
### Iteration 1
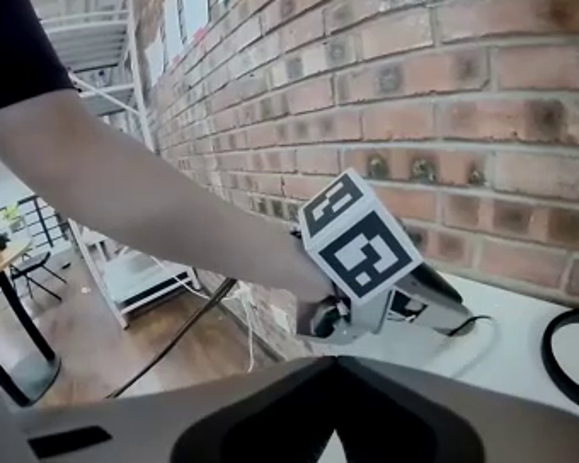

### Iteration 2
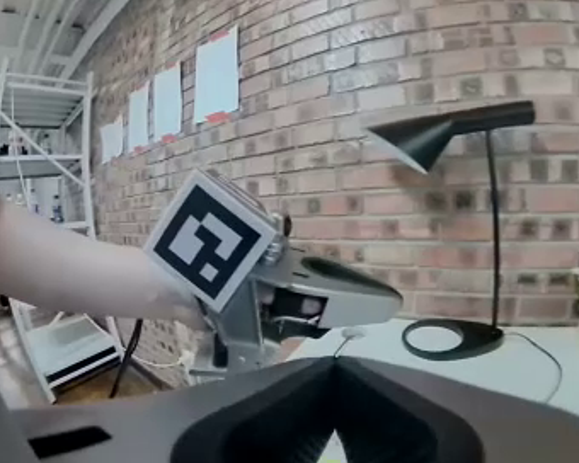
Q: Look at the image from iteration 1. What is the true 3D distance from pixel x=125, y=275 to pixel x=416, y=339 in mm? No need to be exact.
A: Roughly 2092 millimetres.
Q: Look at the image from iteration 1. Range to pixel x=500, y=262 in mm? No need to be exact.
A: The camera is 267 millimetres from pixel x=500, y=262.
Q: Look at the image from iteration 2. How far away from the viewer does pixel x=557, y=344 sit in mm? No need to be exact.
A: 309 millimetres from the camera.
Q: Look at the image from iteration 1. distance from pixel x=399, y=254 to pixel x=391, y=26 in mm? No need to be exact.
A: Best guess: 312 millimetres.
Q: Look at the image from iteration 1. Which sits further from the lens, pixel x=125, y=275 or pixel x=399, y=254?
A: I think pixel x=125, y=275.
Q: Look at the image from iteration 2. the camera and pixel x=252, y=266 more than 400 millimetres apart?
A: No.
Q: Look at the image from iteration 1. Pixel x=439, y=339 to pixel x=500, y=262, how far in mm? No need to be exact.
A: Straight line: 140 millimetres.
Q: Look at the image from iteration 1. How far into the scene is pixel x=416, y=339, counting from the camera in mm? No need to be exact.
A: It's about 249 millimetres away.
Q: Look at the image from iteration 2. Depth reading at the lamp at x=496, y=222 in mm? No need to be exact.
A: 366 millimetres.
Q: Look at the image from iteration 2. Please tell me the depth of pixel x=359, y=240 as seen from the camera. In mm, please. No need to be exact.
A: Somewhere near 594 millimetres.
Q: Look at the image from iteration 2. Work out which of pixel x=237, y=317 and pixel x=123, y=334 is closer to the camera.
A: That would be pixel x=237, y=317.
